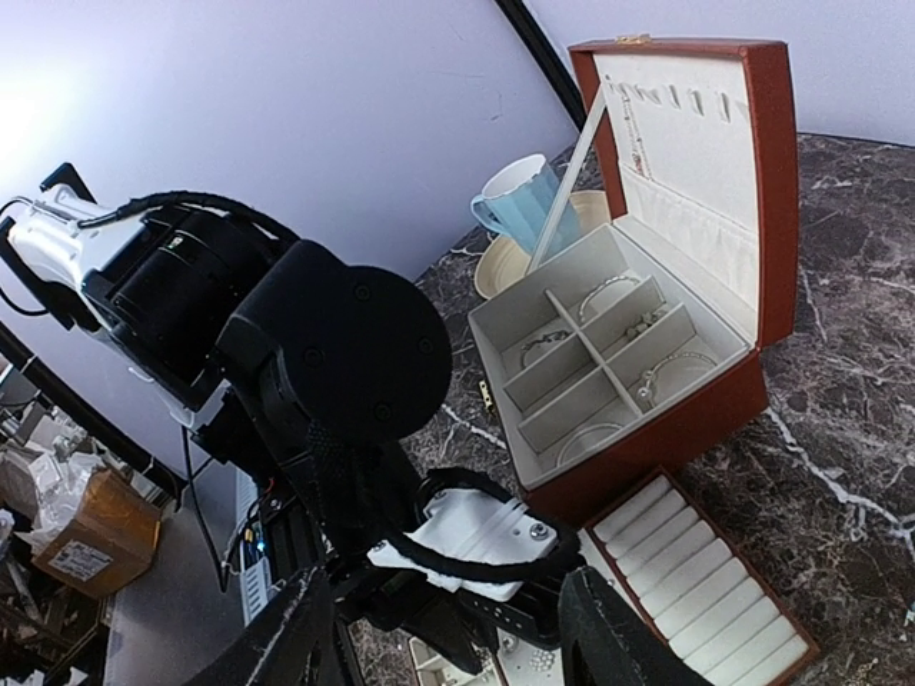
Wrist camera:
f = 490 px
[request] left/right + up/down from the gripper's centerline to the box lid seen at (691, 120)
Use a full sentence.
[reply] The gripper is lined up with the box lid seen at (691, 120) once it moves 15.3cm right and 10.2cm up.
[request] distance from camera to the box lid seen at (691, 120)? Use a full sentence.
[reply] From where the picture was taken, the box lid seen at (691, 120) is about 25.9cm away.
